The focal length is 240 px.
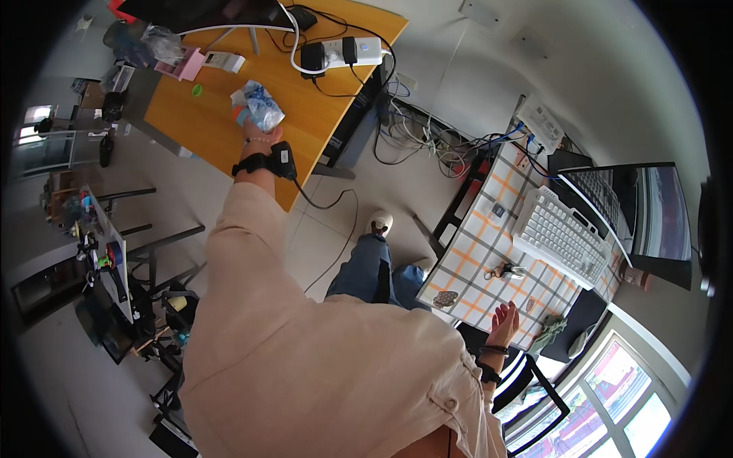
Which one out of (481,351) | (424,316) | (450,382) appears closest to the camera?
(450,382)

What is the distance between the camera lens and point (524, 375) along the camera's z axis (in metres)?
0.664

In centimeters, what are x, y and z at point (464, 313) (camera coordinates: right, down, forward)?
(26.5, 19.3, 53.1)

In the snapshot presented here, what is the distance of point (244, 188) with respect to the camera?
1.066 feet

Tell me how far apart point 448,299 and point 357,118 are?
57.3 centimetres

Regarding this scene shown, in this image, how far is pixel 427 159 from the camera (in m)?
1.072

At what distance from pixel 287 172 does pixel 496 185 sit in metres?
0.436

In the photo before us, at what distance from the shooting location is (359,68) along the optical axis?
40.8 cm

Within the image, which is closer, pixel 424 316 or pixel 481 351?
pixel 424 316

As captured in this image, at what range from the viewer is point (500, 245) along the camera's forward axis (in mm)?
483

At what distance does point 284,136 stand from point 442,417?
55.3 cm

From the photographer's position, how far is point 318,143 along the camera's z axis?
0.476 meters

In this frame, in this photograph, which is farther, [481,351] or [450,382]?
[481,351]

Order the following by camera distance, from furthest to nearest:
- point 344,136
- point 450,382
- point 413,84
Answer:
point 413,84
point 344,136
point 450,382

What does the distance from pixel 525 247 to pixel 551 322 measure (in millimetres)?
270

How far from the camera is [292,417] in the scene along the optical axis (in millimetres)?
125

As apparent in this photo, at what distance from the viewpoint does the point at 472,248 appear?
0.497 metres

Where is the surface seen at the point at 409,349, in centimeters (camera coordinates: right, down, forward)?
(5.2, 11.9, 22.4)

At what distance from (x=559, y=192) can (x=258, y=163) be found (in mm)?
645

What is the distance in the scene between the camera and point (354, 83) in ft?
1.422

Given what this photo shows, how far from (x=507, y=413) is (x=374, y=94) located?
7.252 feet

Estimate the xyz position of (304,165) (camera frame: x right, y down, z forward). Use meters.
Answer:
(-0.123, -0.157, 0.490)
